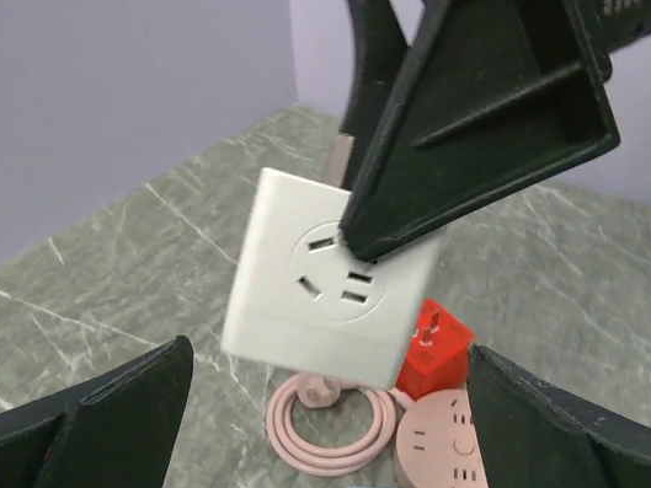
<question>Which would survive longer if the image were gradually cropped from the left: the plug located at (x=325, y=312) or the round pink power strip?</question>
<answer>the round pink power strip</answer>
<question>Is pulling the round pink power strip to the left in the photo a way to move it away from the plug?</question>
<answer>no</answer>
<question>Suppose someone stood far beyond both objects, looking straight back toward the camera. Which would be nearer to them, the round pink power strip or the plug?</question>
<answer>the round pink power strip</answer>
<question>Which of the plug or the round pink power strip leaves more empty space between itself and the top of the image?</question>
<answer>the round pink power strip</answer>
